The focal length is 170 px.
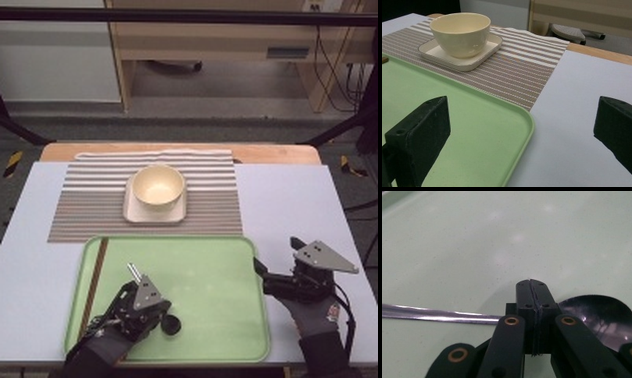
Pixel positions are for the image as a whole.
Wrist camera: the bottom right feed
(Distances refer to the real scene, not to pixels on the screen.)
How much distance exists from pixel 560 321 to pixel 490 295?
0.062 meters

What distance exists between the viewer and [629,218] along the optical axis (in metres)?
0.148

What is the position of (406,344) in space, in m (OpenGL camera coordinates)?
(-0.063, -0.038, -0.108)

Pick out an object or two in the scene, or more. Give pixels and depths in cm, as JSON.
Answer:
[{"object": "tray floor", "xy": [463, 249], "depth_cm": 13.9}]

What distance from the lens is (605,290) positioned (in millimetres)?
118

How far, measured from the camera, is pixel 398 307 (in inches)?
4.68

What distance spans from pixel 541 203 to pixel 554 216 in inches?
0.84

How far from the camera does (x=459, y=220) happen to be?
154 millimetres

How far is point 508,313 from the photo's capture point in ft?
0.282

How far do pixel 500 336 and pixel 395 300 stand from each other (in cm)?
9.6

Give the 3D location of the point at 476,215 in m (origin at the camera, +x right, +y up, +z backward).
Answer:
(-0.028, 0.064, -0.156)

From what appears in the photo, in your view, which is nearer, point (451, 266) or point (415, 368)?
point (415, 368)

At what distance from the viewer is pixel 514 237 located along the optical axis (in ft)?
0.471

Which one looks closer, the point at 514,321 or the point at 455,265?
the point at 514,321

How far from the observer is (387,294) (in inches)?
4.87

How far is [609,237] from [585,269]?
41 mm

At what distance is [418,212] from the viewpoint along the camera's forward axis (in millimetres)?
161

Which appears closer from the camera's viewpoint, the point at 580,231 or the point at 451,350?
the point at 451,350
